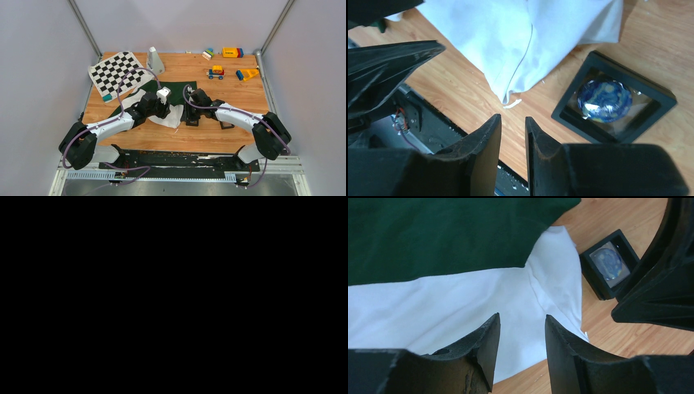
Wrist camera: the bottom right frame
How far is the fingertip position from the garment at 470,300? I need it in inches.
around 2.6 inches
